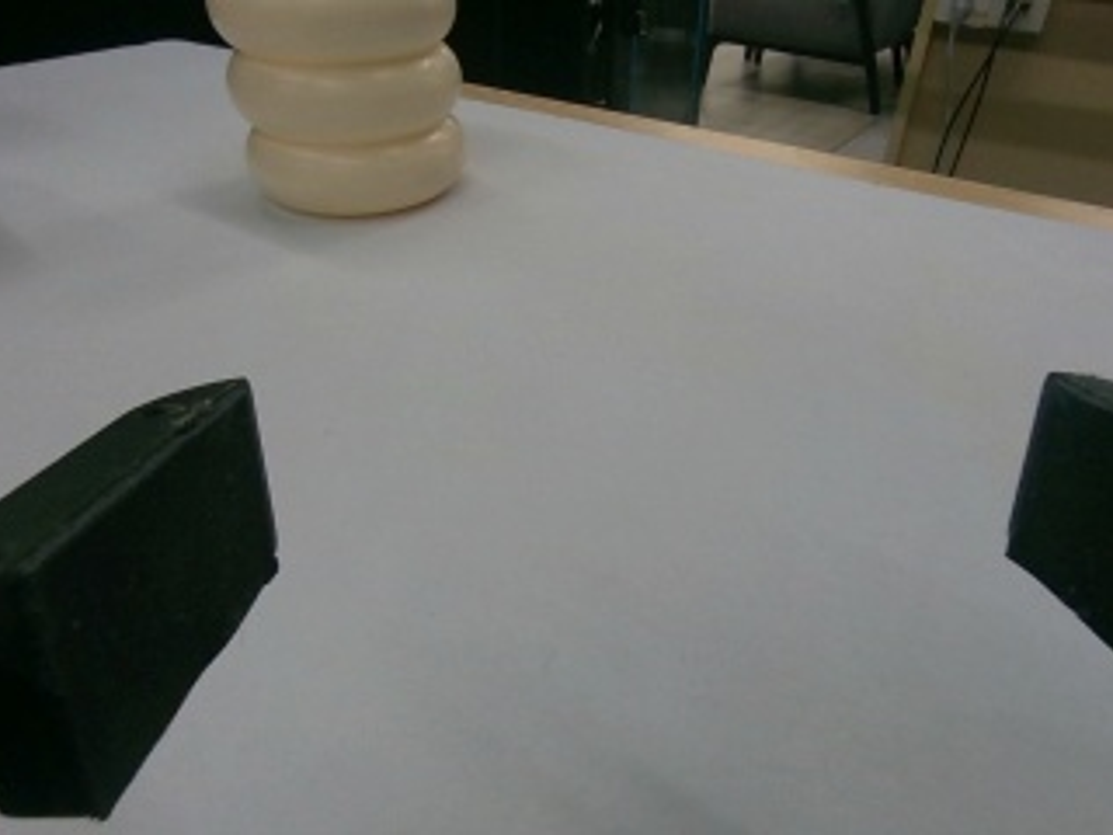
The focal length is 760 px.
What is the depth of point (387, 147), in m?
0.333
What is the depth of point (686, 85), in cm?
205.3
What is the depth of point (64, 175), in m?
0.384
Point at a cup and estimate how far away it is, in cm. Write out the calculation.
Position in the image: (349, 106)
Endpoints: (238, 109), (453, 109)
Size in pixels = 453 − 238 = 215 px
Physical size ≈ 9.3 cm
Depth = focal length × physical size / size in pixels = 760 × 9.3 / 215 = 32.9 cm
